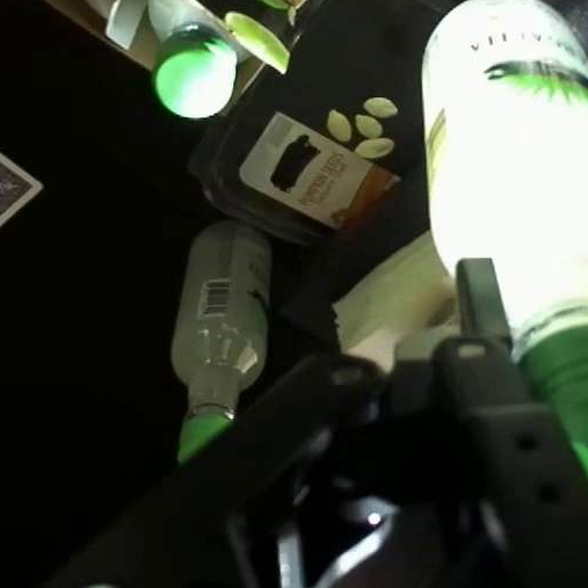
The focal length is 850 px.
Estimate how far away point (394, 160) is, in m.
0.50
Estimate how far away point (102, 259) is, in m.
0.53
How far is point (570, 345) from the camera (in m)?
0.14
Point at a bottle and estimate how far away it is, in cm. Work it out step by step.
Position in the image: (220, 332)
Edges: (173, 339), (266, 343)
Size in the image = √((266 − 173)² + (343 − 339)²) = 93 px
Physical size ≈ 4.8 cm
Distance = focal length × physical size ÷ size in the image = 850 × 4.8 ÷ 93 = 43.9 cm
